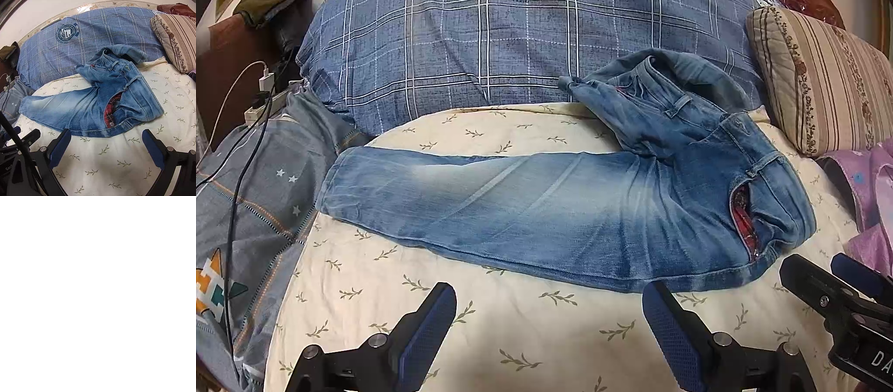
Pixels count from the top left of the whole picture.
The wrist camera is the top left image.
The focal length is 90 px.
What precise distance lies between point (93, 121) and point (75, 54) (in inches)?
15.78

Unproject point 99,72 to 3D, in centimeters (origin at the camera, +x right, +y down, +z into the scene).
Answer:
(0.4, -9.3, 33.5)

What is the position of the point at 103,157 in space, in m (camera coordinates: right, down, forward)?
(0.008, 0.116, 0.153)

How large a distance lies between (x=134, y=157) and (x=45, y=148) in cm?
14.9

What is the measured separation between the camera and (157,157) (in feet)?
0.203

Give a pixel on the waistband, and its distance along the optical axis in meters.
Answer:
(143, 90), 0.178 meters

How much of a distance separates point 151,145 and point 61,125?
220 mm

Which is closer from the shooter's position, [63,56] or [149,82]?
[149,82]

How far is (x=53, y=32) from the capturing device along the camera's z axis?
42.5cm

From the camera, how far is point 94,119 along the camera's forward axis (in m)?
0.194

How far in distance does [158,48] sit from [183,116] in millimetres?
368

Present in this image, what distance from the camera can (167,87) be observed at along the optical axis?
262 millimetres

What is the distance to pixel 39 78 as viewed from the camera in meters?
0.514

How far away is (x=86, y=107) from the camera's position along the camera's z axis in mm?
248

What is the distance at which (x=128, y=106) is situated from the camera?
18.6 centimetres

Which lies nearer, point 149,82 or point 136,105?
point 136,105

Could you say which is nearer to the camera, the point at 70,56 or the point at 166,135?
the point at 166,135

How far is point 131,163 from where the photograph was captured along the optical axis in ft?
0.416
